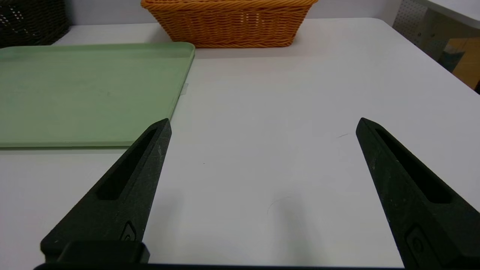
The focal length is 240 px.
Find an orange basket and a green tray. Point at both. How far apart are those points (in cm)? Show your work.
Orange basket: at (214, 23), depth ≈ 41.0 cm
Green tray: at (85, 94), depth ≈ 34.1 cm
Gap in the image plane ≈ 21.8 cm
Depth gap = 41.0 - 34.1 = 6.9 cm
Straight-line distance = √(gap in the image plane² + depth gap²) = √(21.8² + 6.9²) = 22.9 cm
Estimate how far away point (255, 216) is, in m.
0.199
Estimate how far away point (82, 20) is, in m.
0.582
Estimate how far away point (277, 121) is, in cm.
28.9
